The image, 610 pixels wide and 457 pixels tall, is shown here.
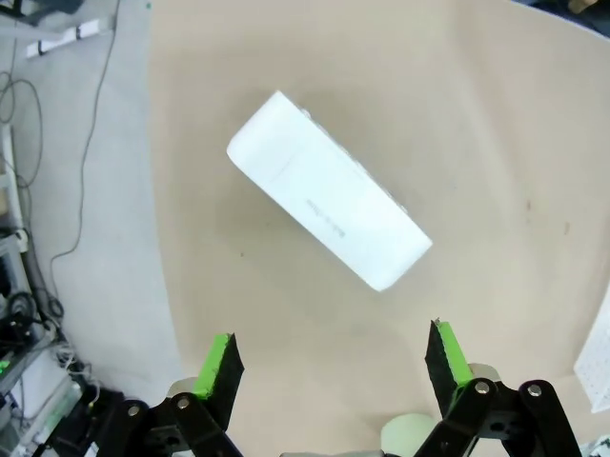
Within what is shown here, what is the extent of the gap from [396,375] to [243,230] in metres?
0.212

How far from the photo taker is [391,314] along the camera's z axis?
0.302 metres

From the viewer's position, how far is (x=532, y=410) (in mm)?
75

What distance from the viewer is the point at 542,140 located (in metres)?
0.238

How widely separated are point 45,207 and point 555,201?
5.882 ft

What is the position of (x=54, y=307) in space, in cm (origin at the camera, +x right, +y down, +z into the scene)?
(-135.1, 39.6, 149.5)

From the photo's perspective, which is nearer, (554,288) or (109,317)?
(554,288)

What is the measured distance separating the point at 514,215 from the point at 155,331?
1.571 meters

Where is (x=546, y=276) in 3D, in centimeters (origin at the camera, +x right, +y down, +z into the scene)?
(23.8, 4.2, 28.1)

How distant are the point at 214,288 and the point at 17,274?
1.683 m

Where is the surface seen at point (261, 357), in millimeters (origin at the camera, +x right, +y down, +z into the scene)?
(-43, 124, 329)

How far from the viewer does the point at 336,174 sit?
18.9 centimetres

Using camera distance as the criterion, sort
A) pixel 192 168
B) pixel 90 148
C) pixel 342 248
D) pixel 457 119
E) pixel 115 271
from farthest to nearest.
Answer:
pixel 115 271 > pixel 90 148 > pixel 192 168 > pixel 457 119 > pixel 342 248

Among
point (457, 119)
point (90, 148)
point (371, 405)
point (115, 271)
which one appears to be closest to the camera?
point (457, 119)

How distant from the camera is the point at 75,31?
3.310 feet

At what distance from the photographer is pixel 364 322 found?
0.306 m

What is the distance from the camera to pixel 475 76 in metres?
0.227

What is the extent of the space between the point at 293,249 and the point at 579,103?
0.293 metres

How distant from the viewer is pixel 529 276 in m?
0.282

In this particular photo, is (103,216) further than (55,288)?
No

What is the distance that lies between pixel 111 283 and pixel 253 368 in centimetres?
135.4

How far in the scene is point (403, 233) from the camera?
19.9 centimetres

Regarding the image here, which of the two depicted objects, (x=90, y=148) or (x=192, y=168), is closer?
(x=192, y=168)
